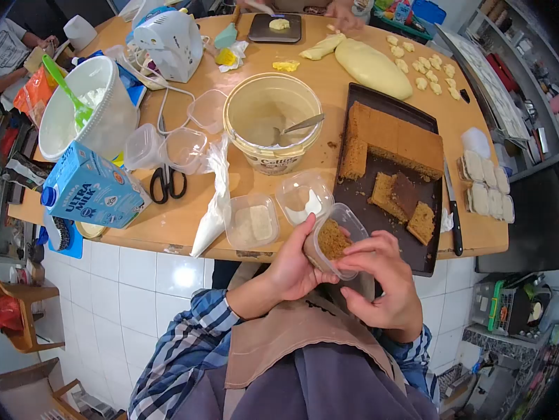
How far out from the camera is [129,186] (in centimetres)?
28.3

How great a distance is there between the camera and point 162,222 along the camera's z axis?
35.2 cm

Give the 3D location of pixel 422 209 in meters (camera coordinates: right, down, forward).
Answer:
(0.277, -0.002, 0.347)

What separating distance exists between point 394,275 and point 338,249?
9.6 centimetres

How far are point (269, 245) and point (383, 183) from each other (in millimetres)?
233

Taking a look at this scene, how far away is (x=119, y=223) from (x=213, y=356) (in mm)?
288

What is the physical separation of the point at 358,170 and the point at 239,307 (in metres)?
0.284

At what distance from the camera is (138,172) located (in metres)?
0.362

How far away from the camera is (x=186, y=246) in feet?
1.138

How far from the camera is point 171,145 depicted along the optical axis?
364mm

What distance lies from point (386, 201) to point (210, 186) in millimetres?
309

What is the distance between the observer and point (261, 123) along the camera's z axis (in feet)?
1.163

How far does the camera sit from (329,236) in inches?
10.60

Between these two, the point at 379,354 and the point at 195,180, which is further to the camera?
the point at 195,180

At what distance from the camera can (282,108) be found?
340 millimetres

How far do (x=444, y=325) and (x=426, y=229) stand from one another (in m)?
1.265

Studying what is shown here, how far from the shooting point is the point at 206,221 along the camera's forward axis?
0.313m

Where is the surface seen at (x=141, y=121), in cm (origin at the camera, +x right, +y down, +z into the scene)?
(-31.2, -20.2, 38.4)

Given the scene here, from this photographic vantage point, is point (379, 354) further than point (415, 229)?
No

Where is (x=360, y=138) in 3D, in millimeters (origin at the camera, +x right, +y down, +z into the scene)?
(143, -124, 345)
